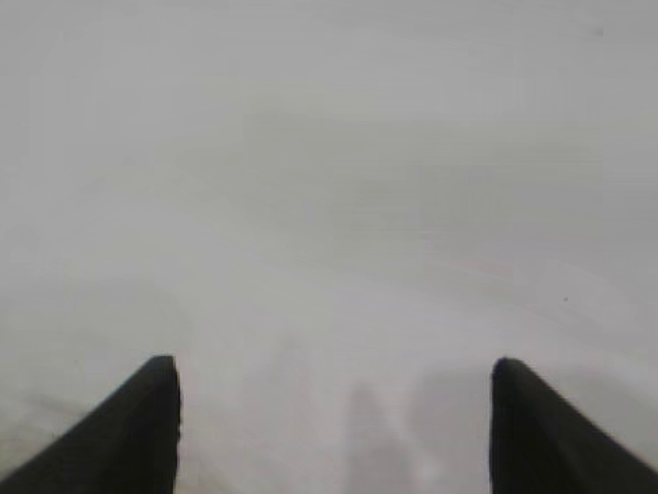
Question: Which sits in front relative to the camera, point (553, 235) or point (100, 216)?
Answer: point (553, 235)

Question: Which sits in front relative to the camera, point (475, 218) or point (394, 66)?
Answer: point (475, 218)

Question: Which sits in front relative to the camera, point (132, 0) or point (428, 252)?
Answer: point (428, 252)

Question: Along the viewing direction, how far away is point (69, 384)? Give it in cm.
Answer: ~32.4 cm

